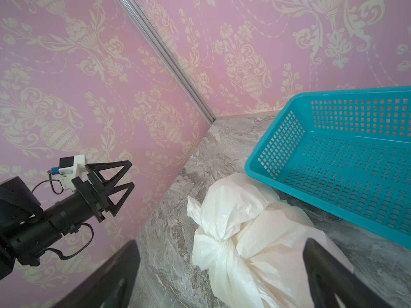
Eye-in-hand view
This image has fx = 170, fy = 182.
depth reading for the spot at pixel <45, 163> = 0.583 m
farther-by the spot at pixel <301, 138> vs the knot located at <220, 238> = 0.201 m
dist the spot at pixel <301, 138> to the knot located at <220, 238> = 0.366 m
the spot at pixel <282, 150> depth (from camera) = 0.457 m
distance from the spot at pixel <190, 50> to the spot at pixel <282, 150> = 0.533 m
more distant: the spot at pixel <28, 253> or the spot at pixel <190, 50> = The spot at pixel <190, 50>
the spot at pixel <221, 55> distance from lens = 0.638 m
